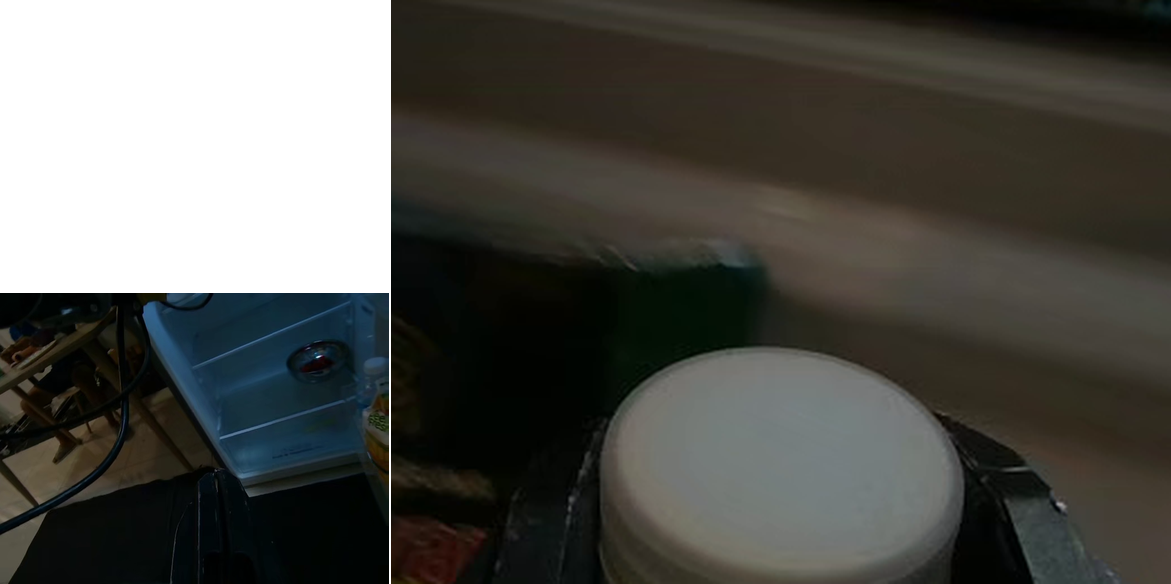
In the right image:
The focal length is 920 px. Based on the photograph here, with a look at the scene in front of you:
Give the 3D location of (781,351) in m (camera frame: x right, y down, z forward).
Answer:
(0.000, 0.007, 0.103)

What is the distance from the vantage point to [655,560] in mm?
76

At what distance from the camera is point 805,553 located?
74 mm

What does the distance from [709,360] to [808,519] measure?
0.98 inches

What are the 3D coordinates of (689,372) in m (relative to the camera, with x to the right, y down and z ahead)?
(-0.010, 0.008, 0.093)

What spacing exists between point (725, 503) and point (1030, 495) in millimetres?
27

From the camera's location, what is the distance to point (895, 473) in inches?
3.31

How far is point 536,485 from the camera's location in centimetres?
8.0

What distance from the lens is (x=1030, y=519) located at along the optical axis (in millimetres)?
78

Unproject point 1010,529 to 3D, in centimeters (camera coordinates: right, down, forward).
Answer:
(1.9, 2.0, 7.7)

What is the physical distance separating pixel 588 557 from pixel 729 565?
0.014 m

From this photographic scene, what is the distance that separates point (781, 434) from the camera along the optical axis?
85 millimetres

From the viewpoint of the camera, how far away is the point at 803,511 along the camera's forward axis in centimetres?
7.8

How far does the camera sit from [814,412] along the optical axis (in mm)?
90

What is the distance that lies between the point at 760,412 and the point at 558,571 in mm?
25

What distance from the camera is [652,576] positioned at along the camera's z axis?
7.6 centimetres
